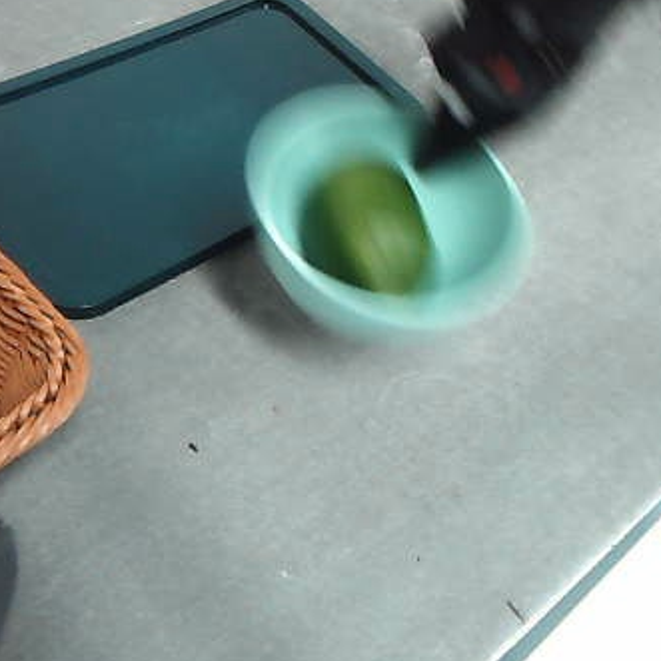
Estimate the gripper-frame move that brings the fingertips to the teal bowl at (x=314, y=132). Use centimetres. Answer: left: 2.0, then up: 0.5, then forward: 33.1
